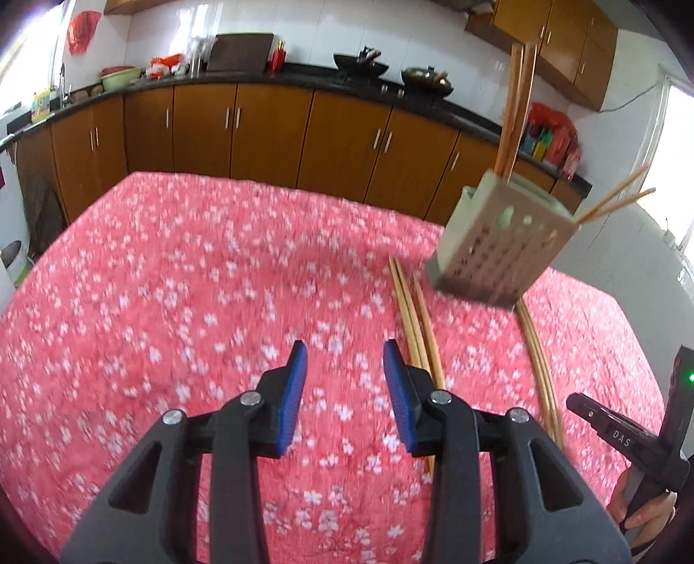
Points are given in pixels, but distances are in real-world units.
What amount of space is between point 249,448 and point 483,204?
0.24m

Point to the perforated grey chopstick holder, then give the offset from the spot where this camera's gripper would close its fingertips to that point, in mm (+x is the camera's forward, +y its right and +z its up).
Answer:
(495, 248), offset (107, 150, 70)

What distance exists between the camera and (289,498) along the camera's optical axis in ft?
0.38

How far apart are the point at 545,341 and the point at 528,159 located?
1455 mm

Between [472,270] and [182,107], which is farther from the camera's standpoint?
[182,107]

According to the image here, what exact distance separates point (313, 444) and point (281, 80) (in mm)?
1331

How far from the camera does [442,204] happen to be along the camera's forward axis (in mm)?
1426

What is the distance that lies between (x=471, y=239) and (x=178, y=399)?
278 millimetres

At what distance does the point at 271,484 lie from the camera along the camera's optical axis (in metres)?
0.12

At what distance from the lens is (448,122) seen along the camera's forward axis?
42.63 inches

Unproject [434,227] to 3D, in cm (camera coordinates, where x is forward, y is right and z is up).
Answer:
(38.7, 13.5, 8.5)

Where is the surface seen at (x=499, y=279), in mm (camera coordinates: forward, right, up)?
(265, 173, 4)

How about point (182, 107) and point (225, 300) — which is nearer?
point (225, 300)

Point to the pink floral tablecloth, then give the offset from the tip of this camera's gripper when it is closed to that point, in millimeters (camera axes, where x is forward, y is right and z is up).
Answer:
(182, 277), offset (79, -149, 40)

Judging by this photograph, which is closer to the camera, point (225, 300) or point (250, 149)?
point (225, 300)

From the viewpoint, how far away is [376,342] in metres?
0.22

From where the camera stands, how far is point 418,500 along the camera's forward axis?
0.13 meters

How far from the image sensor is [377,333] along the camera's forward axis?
223 mm

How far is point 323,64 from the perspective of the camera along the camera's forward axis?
4.160 ft
